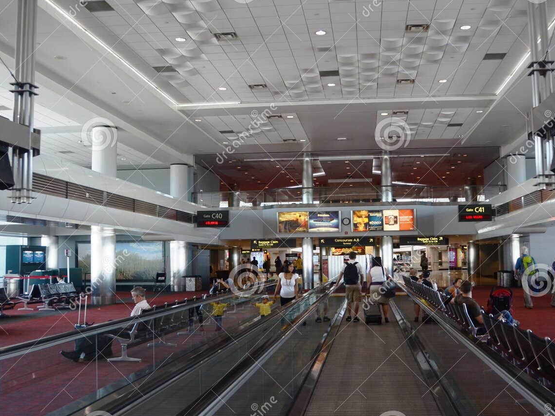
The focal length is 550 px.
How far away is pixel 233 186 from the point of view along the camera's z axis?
37788mm

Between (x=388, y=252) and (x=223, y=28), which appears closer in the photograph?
(x=223, y=28)

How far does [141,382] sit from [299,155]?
77.5ft

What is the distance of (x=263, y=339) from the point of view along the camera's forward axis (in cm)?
519

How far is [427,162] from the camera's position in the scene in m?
29.1

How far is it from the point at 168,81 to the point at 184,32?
3507 millimetres

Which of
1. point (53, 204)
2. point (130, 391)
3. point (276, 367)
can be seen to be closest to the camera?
point (130, 391)

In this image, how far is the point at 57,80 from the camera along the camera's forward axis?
14810mm

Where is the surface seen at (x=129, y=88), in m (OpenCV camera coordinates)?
(-4.07, -3.31, 15.65)

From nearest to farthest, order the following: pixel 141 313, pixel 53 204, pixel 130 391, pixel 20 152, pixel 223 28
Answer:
pixel 130 391 < pixel 20 152 < pixel 141 313 < pixel 223 28 < pixel 53 204

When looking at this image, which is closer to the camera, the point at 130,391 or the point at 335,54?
the point at 130,391

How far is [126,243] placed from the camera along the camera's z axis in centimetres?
2978

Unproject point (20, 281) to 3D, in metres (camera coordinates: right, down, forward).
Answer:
(-11.97, 3.47, 26.68)

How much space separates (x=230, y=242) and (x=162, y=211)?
24.0 feet

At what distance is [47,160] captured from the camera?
14.7 metres

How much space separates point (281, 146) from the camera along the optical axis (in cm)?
2457

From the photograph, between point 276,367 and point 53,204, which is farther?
point 53,204

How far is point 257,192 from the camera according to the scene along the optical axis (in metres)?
26.3

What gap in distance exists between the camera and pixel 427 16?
11.6m

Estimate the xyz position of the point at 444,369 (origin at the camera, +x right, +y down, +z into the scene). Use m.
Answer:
(1.95, 1.88, 6.25)

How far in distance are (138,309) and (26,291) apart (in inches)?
710

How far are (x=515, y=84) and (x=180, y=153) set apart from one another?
49.0 ft

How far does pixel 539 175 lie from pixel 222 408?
18.5 feet
